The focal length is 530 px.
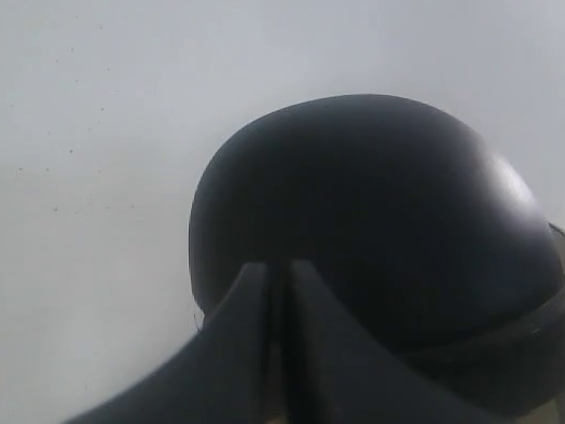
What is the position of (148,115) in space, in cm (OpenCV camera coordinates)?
(-15.6, -11.2, 61.3)

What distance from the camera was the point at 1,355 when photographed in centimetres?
60.0

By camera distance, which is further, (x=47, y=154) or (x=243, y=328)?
(x=47, y=154)

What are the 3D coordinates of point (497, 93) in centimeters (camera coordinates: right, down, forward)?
(37.3, -20.6, 91.7)

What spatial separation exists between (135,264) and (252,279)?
0.57 m

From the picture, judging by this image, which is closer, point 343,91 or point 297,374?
point 297,374

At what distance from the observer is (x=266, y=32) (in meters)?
0.66

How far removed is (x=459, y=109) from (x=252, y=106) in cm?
39.3

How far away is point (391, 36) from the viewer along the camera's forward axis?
767mm

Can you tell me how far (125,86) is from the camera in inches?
23.35

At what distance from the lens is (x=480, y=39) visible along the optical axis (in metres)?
0.86

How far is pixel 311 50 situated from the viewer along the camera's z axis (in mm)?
704

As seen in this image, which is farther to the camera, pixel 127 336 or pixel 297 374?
pixel 127 336

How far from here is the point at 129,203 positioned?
62.7cm

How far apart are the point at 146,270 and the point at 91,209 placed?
0.338 ft

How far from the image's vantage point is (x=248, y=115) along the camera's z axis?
67.7 cm

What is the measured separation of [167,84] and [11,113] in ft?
0.55

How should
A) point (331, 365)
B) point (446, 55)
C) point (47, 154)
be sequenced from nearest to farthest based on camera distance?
point (331, 365) < point (47, 154) < point (446, 55)

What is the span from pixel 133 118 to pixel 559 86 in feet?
2.63

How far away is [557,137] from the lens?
1028 millimetres

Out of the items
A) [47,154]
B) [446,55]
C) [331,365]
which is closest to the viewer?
[331,365]

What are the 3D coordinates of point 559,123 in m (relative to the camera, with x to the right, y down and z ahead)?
(0.529, -0.170, 1.020)

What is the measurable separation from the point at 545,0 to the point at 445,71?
0.26 m
